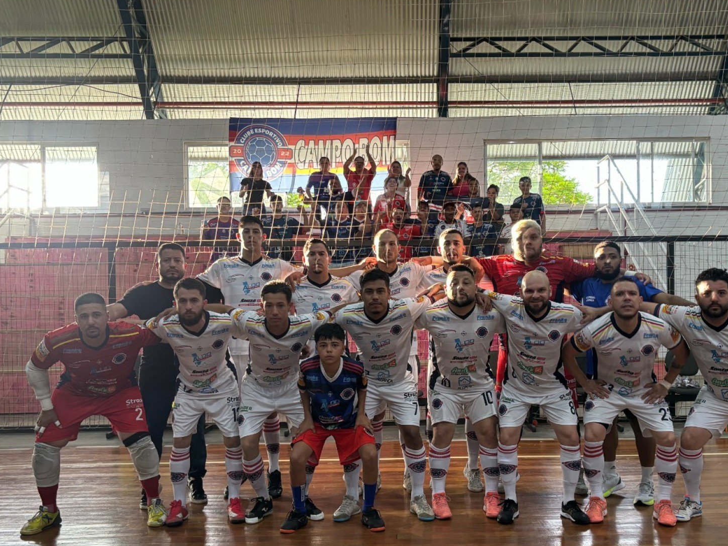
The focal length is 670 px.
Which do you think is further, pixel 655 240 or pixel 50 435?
pixel 655 240

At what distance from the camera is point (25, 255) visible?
484 inches

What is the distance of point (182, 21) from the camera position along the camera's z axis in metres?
15.7

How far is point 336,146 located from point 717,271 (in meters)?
11.5

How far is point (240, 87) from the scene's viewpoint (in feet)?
54.3

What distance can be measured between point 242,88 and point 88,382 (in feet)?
41.0

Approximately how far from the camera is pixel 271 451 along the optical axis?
569 cm

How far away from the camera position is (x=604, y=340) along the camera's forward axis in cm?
485

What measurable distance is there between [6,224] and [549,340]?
13679 millimetres

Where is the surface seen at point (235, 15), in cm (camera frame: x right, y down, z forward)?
(-281, -568, 1546)

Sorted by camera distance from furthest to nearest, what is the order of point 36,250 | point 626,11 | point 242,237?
point 626,11 → point 36,250 → point 242,237

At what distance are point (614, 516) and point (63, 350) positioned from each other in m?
4.34

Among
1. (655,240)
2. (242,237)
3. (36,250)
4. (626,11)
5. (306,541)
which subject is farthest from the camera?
(626,11)

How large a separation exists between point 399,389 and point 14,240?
812 cm

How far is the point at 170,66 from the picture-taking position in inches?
648

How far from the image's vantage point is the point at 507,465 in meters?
4.86

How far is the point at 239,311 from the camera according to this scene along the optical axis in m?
5.29

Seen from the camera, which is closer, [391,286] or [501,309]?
[501,309]

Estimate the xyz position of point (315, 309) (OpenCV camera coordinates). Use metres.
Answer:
(-0.43, 0.33, 6.00)

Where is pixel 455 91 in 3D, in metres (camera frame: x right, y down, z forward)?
(2.26, -4.43, 16.53)

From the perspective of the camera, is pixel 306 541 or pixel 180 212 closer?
pixel 306 541

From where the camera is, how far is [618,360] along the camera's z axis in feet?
15.9

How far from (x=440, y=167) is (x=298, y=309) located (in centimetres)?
740
